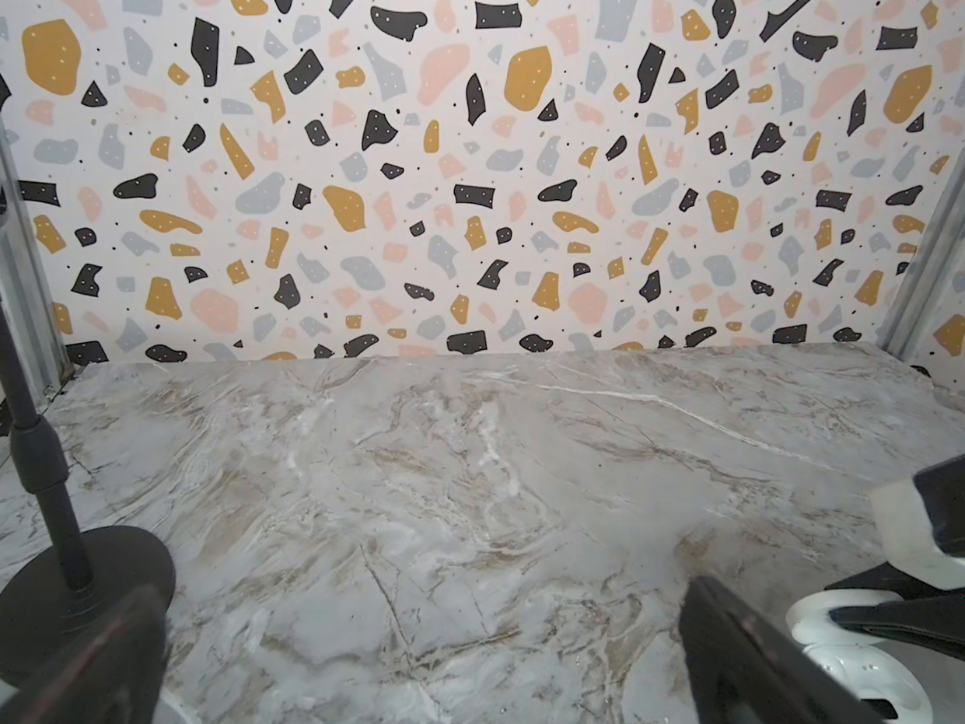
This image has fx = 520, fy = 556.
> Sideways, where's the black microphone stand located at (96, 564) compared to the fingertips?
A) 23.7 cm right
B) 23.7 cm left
B) 23.7 cm left
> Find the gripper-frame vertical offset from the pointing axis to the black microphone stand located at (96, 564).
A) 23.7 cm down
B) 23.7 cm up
A) 23.7 cm down
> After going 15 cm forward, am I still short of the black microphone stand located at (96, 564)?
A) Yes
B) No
A) Yes
